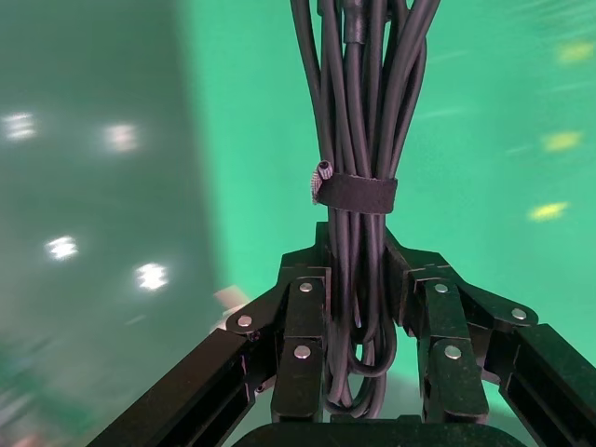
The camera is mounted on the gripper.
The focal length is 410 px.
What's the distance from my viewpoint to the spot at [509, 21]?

26.0 centimetres

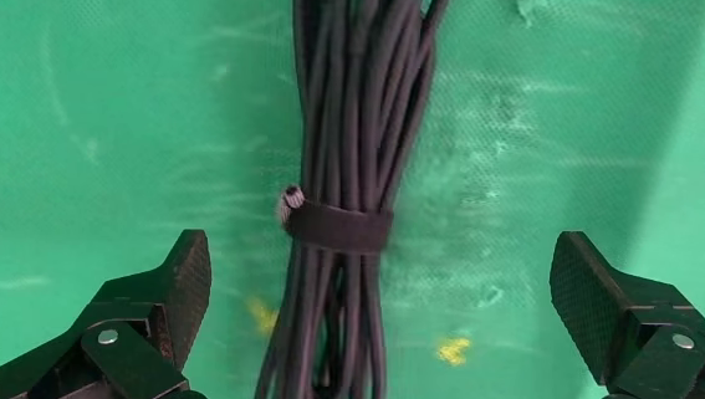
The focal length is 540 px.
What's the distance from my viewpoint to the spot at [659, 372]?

9.3 centimetres

